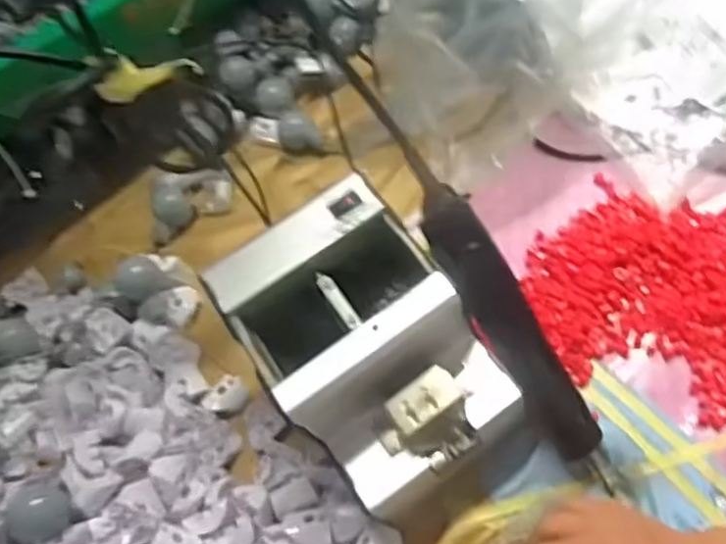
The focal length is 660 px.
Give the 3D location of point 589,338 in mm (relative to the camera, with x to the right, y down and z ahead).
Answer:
(183, 54, 507)

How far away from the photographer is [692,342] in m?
0.481

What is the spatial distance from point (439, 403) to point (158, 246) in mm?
367

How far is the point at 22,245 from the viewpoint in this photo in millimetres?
735

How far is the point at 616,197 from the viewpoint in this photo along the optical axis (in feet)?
1.837

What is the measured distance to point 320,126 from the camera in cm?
69.0

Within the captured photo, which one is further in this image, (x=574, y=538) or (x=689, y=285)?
(x=689, y=285)

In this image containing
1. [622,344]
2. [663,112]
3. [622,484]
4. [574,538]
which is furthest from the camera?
[663,112]

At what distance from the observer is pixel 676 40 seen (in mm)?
554

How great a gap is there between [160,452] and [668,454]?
1.241 ft

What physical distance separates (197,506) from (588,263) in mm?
347

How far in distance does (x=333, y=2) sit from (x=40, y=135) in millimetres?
320

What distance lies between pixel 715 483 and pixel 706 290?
0.149 m

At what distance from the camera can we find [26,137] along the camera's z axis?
2.386ft

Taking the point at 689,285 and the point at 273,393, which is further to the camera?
the point at 689,285

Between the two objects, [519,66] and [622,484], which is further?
[519,66]

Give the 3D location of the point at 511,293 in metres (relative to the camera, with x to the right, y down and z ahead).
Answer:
(0.102, 0.014, 0.436)

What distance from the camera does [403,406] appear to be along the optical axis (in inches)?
16.74

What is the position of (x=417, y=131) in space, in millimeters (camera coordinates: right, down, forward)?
(56, -135, 635)

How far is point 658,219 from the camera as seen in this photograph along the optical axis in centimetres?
53.8

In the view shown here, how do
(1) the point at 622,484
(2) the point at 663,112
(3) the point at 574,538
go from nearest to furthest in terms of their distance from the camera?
(3) the point at 574,538, (1) the point at 622,484, (2) the point at 663,112

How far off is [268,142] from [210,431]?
29.4 cm

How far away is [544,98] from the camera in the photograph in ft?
1.948
